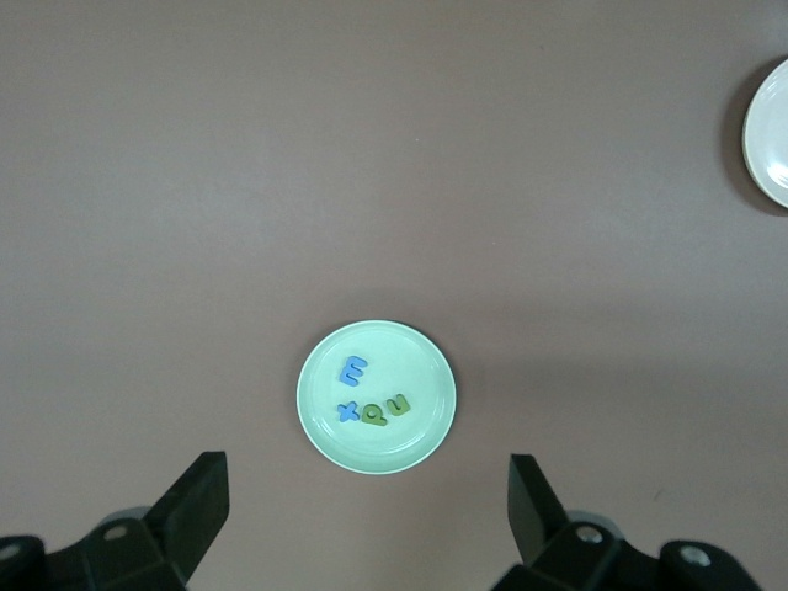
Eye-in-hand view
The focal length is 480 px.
Question: Check whether the width of the green plate located at (376,399) is under 5 inches.
Answer: No.

